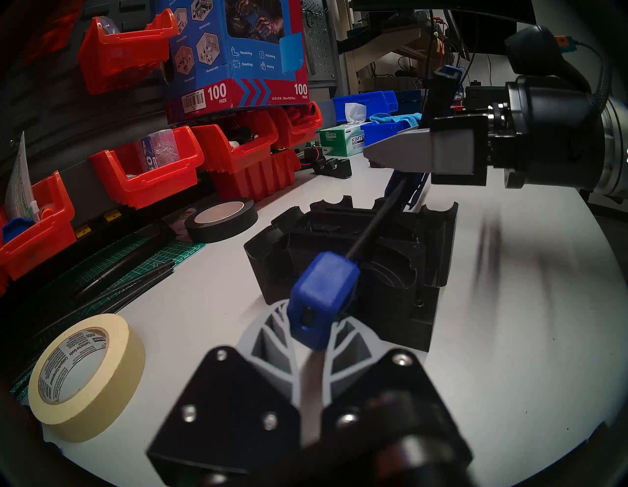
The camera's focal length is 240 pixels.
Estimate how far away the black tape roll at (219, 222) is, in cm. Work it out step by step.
Real size ≈ 10.3 cm
Edge pixels: (187, 232), (255, 209)
Size in pixels = √((255 - 187)² + (232 - 209)²) = 72 px
Depth = focal length × real size / size in pixels = 240 × 10.3 / 72 = 34.3 cm
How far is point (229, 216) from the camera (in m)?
0.337
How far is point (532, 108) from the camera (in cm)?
11.3
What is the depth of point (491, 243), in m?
0.215
